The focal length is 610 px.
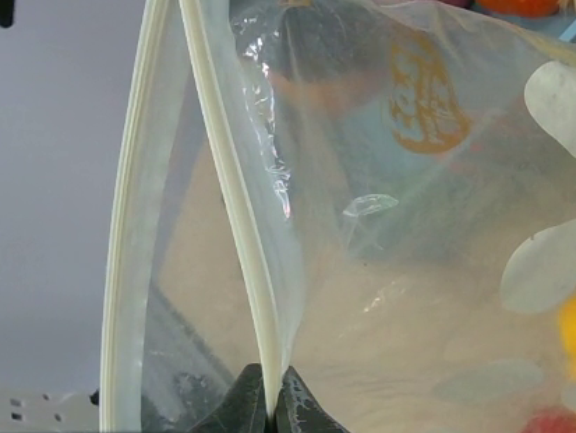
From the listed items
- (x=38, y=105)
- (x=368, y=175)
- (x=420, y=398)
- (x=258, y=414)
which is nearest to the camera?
(x=258, y=414)

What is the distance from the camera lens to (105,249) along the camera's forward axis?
0.707 m

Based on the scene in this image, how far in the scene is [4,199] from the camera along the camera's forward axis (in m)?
0.630

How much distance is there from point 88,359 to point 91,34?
0.385m

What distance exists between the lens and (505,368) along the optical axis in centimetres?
18.7

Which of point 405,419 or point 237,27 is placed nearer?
point 237,27

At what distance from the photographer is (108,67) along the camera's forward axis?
25.35 inches

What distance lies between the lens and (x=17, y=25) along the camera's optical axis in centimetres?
58.8

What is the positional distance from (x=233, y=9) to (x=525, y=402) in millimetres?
148

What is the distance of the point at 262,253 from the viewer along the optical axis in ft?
0.397

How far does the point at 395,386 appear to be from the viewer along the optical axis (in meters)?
0.174

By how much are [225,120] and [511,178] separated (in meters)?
0.095

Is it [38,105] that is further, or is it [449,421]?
[38,105]

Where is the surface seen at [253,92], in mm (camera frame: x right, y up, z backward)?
(-8, 26, -129)

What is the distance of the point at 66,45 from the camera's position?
0.615m

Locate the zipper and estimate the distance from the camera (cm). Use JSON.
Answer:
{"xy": [229, 150], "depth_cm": 12.1}

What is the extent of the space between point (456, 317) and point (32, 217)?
1.889ft

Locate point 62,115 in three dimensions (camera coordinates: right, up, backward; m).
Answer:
(-0.239, 0.106, -0.635)
